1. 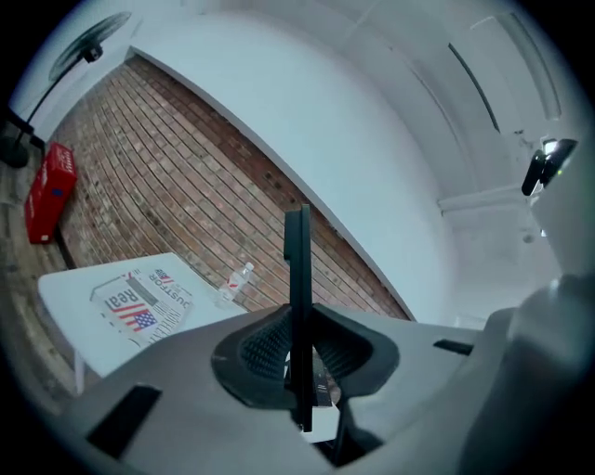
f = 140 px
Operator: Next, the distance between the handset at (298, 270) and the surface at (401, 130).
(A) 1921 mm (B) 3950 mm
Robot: A
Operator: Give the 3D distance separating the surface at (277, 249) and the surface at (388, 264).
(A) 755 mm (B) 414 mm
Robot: A
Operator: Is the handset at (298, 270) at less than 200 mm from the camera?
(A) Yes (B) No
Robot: A
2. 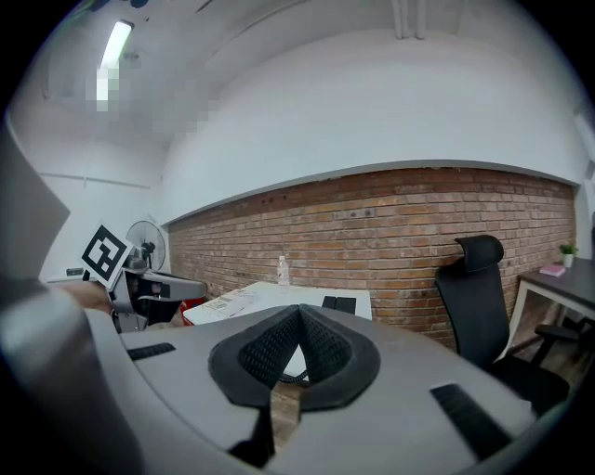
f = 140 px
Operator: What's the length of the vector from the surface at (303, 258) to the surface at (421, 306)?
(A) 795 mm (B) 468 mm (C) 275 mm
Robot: A
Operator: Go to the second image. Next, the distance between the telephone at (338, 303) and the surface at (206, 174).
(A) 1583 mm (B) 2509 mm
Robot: A
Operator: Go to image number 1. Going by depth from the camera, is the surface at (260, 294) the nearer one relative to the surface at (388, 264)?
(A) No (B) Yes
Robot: B
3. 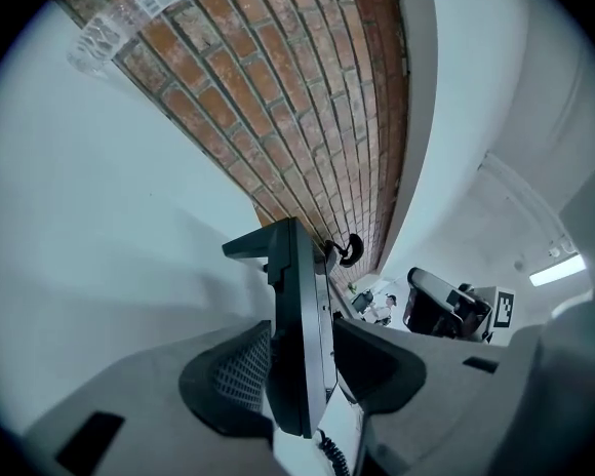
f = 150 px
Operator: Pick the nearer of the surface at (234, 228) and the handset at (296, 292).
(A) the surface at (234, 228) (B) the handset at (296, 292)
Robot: B
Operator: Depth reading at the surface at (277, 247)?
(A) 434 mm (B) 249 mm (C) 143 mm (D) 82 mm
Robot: C
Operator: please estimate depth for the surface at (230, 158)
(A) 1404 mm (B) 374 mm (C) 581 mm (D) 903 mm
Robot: B
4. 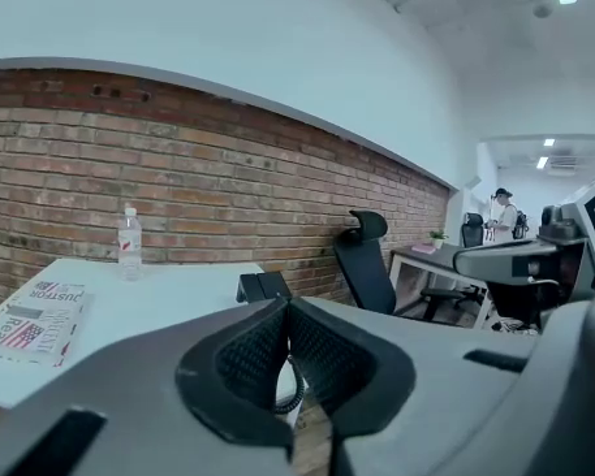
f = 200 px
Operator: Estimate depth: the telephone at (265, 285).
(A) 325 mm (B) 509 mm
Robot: B
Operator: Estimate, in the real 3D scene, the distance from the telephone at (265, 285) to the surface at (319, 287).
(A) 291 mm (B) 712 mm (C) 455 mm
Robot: B
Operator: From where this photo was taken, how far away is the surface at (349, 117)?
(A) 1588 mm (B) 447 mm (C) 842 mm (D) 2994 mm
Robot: C
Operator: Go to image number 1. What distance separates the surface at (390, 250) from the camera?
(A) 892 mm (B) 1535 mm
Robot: A
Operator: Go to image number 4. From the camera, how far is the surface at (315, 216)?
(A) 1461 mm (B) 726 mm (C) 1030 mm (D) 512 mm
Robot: C
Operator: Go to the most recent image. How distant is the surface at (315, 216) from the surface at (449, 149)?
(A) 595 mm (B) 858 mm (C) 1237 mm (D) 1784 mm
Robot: D
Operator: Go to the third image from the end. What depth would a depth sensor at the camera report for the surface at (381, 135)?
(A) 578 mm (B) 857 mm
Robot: A
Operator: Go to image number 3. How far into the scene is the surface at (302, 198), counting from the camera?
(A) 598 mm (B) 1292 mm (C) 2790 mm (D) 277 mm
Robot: A
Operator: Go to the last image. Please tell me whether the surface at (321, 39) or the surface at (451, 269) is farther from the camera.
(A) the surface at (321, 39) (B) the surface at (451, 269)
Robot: B
